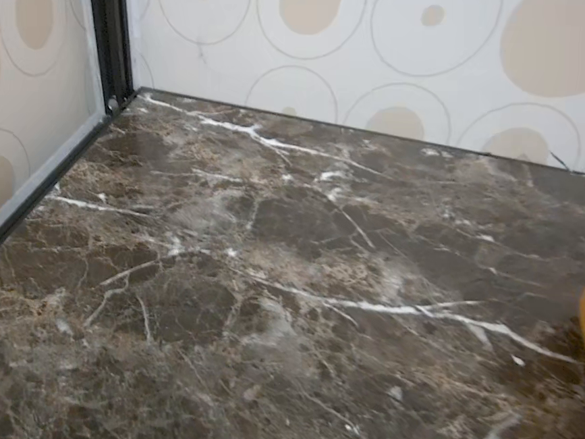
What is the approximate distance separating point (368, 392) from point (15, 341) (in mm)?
219

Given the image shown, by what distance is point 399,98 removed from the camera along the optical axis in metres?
0.517

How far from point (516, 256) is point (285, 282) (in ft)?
0.575

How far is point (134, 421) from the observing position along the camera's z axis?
9.33 inches

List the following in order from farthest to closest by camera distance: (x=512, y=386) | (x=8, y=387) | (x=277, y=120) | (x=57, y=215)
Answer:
(x=277, y=120), (x=57, y=215), (x=512, y=386), (x=8, y=387)

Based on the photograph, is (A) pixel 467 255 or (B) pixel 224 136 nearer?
(A) pixel 467 255

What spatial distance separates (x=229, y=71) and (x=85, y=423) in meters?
0.395

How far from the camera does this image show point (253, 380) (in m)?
0.272

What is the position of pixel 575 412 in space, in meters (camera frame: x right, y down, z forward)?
(0.149, 0.102, 0.300)

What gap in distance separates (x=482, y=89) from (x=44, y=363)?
1.495 ft

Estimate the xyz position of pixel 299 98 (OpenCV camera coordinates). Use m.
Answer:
(0.001, -0.125, 0.529)

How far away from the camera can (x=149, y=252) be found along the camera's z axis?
1.076 feet

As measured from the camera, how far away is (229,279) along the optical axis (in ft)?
1.063

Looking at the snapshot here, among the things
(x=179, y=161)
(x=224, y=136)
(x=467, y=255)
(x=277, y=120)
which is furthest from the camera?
(x=277, y=120)

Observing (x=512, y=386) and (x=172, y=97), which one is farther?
(x=172, y=97)

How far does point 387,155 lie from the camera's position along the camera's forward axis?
46.7 cm

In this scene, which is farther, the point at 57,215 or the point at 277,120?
the point at 277,120

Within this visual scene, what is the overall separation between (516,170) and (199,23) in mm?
336

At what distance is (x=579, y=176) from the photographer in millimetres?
482

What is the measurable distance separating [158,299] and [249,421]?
3.84 inches

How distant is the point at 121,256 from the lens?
0.320 m

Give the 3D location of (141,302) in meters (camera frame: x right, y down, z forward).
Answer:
(-0.104, 0.054, 0.295)

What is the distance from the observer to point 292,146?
1.508 ft
